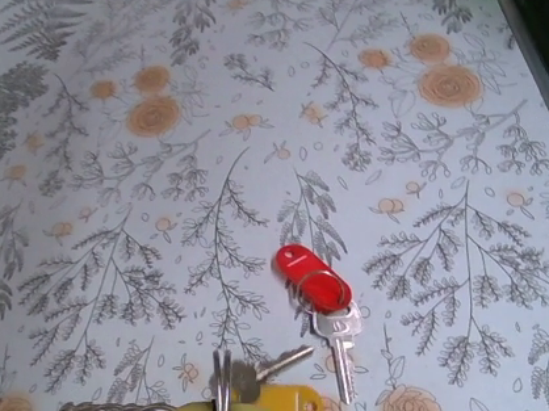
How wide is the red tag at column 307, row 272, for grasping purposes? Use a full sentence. The breadth of the red tag at column 307, row 272 is about 2.0 cm.
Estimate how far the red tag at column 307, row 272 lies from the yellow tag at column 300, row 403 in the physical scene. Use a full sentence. Measured point to point, the yellow tag at column 300, row 403 and the red tag at column 307, row 272 are 6.8 cm apart.
